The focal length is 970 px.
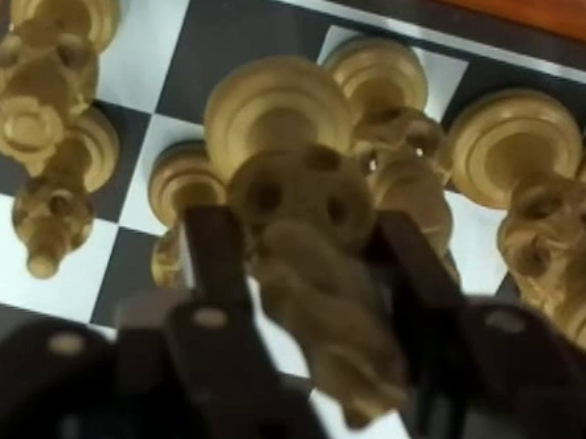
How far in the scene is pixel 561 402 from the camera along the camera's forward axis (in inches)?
4.28

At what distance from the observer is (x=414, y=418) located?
0.502 ft

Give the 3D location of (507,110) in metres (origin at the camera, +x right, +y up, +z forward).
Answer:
(0.056, 0.029, 0.270)

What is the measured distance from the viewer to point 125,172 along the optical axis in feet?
0.921

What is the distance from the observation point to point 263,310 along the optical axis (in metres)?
0.157

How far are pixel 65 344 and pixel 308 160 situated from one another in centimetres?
7.3

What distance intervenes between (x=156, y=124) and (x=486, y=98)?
9.1 centimetres

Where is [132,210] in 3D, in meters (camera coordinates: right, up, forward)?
(-0.048, 0.003, 0.289)

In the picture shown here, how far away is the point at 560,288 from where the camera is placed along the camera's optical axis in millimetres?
227

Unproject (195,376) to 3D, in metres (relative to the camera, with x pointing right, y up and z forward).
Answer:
(-0.011, -0.018, 0.113)

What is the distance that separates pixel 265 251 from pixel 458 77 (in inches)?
5.09

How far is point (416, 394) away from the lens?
15.2 cm

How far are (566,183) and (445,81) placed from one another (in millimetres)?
51

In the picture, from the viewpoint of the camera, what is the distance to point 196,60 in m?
0.266

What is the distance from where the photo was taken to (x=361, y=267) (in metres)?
0.167

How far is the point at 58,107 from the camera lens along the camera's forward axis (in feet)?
0.634

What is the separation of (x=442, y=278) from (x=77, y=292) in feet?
0.591

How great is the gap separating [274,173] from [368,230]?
19 mm
